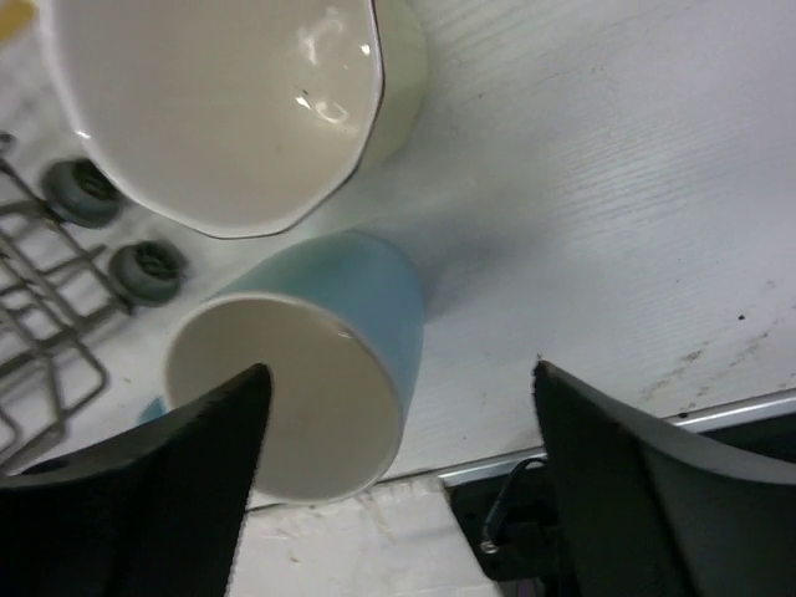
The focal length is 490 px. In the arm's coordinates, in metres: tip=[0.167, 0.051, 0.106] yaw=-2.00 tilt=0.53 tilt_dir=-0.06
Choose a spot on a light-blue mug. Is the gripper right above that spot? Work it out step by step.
Light-blue mug: pixel (327, 311)
Going straight down, the gripper lands at: (445, 271)
Gap right in the image ≈ -0.021 m
Gap up in the image ≈ 0.019 m, after correcting for the viewing angle (in raw pixels, the point is below the landing spot)
Image right, in the arm's axes = (cos(yaw), sin(yaw)) = (cos(-2.00), sin(-2.00)) = (-0.416, -0.909)
Image up, in the arm's axes = (-sin(yaw), cos(yaw)) = (0.909, -0.416)
Move = gap right × image right + gap up × image up = -0.021 × (-0.416, -0.909) + 0.019 × (0.909, -0.416) = (0.026, 0.011) m
Target = tip + move = (0.167, 0.051) + (0.026, 0.011) = (0.193, 0.062) m
Distance to move = √(0.026² + 0.011²) = 0.028 m
Lined up (within 0.02 m)? 0.028 ≥ 0.02, so no
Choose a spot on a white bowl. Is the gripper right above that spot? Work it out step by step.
White bowl: pixel (230, 112)
Going straight down, the gripper lands at: (445, 271)
Gap right in the image ≈ -0.068 m
Gap up in the image ≈ 0.072 m
Image right, in the arm's axes = (cos(yaw), sin(yaw)) = (cos(-2.00), sin(-2.00)) = (-0.416, -0.909)
Image up, in the arm's axes = (-sin(yaw), cos(yaw)) = (0.909, -0.416)
Move = gap right × image right + gap up × image up = -0.068 × (-0.416, -0.909) + 0.072 × (0.909, -0.416) = (0.094, 0.032) m
Target = tip + move = (0.167, 0.051) + (0.094, 0.032) = (0.261, 0.083) m
Distance to move = √(0.094² + 0.032²) = 0.099 m
Lined up (within 0.02 m)? 0.099 ≥ 0.02, so no
